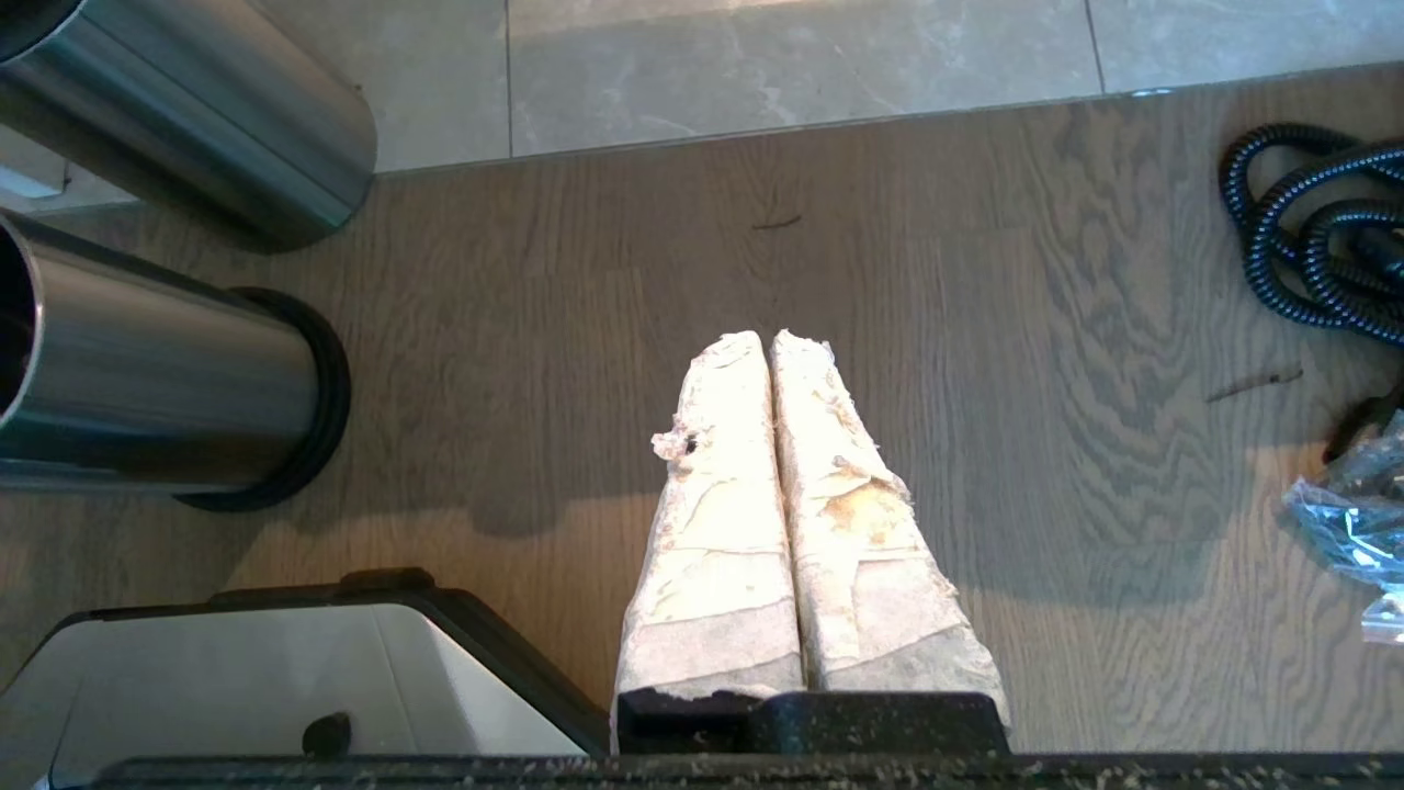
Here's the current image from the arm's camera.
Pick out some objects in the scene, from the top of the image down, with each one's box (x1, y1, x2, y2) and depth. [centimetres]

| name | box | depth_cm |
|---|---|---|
| silver metal trash can | [0, 0, 376, 251] | 55.2 |
| black coiled cable | [1219, 124, 1404, 347] | 64.8 |
| silver metal trash can | [0, 213, 351, 510] | 48.7 |
| white and black bin | [0, 568, 609, 790] | 42.6 |

